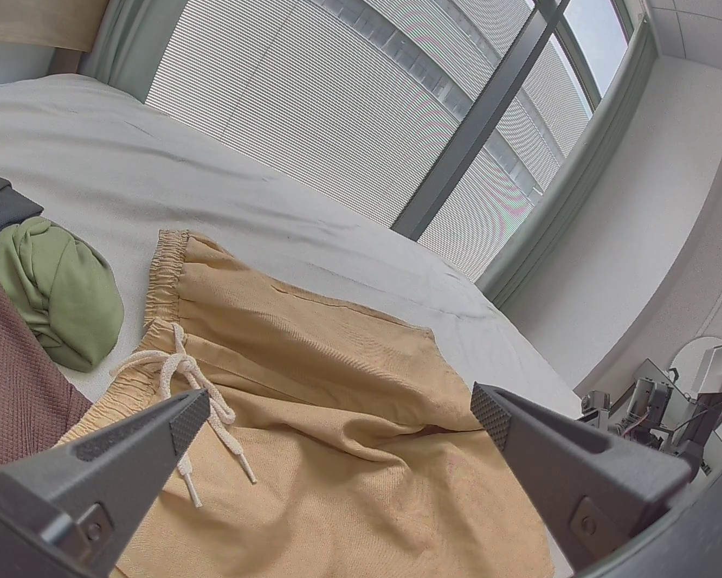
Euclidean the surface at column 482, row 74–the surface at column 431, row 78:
338 millimeters.
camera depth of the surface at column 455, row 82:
1112 millimeters.
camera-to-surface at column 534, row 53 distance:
1006 millimeters.
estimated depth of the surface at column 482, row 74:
1129 millimeters.
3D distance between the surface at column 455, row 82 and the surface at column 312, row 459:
1528 millimeters.
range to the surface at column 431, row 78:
1057 millimeters.
